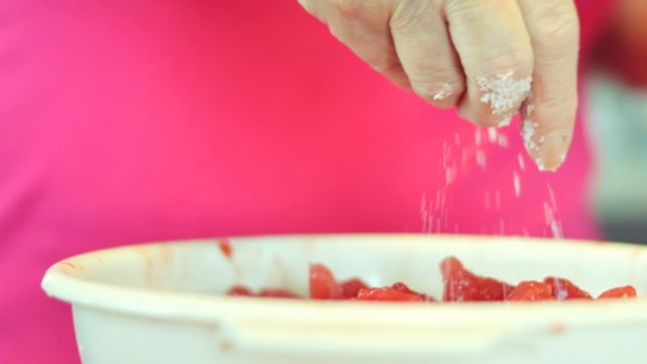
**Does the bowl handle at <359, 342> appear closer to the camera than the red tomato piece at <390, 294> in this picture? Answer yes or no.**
Yes.

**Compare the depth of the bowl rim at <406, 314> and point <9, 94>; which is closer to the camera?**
bowl rim at <406, 314>

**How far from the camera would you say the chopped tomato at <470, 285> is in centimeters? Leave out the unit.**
84.6

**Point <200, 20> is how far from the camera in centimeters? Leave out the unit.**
96.4

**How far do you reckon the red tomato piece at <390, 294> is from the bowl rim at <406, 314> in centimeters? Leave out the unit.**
10.4

